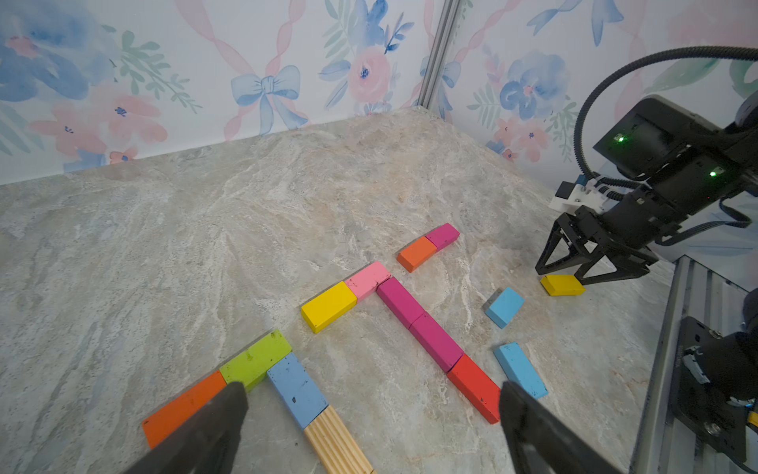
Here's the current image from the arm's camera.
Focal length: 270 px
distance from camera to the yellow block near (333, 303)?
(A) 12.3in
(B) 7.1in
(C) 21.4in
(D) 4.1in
(A)
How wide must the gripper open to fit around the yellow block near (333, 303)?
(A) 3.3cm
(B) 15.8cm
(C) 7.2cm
(A)
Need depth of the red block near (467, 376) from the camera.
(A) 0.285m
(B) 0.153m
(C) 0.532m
(A)
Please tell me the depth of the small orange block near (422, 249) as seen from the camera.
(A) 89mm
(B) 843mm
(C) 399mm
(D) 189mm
(C)
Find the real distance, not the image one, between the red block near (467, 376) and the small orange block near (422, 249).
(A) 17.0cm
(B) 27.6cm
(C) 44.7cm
(A)
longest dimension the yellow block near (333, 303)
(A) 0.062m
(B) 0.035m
(A)
